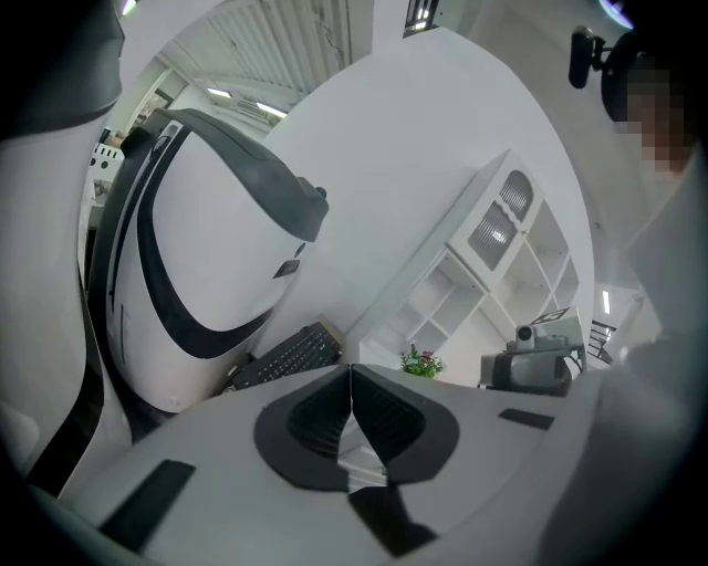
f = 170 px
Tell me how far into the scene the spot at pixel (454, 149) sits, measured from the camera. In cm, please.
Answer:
About 69.9 cm.
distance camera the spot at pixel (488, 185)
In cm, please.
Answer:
50.8 cm from the camera.
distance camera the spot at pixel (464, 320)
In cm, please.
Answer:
The spot at pixel (464, 320) sits about 60.1 cm away.
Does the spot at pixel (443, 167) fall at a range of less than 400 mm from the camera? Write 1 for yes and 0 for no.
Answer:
0
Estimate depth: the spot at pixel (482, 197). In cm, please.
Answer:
The spot at pixel (482, 197) sits about 51.4 cm away.
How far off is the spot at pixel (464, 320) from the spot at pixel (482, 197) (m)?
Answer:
approx 0.498 m
